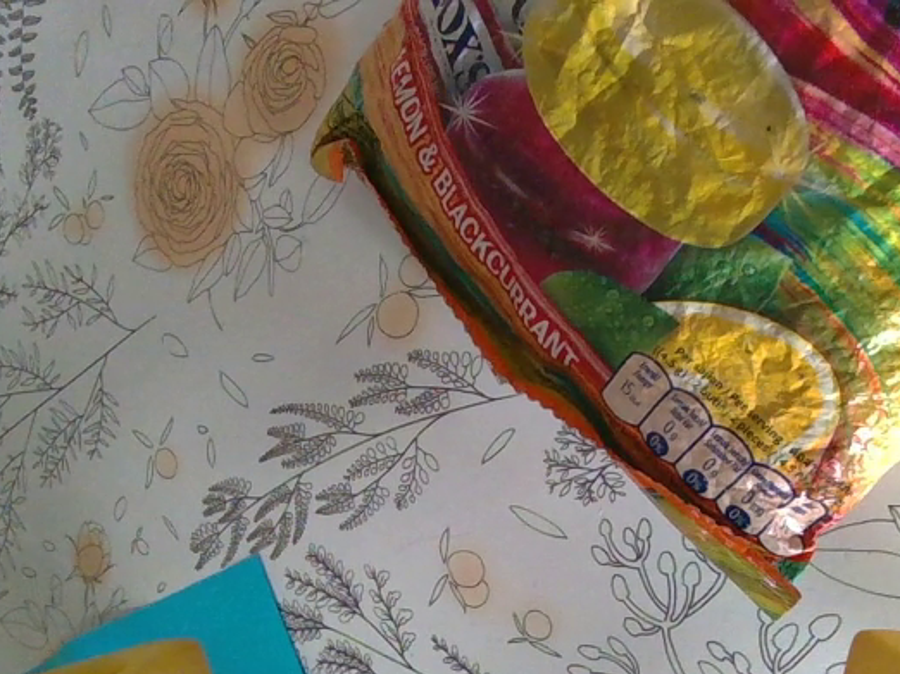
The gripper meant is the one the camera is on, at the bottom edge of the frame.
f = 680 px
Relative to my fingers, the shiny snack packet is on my right.
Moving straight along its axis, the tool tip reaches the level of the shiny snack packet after 2.8cm.
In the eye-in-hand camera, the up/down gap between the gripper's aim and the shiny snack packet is 5.1cm up.
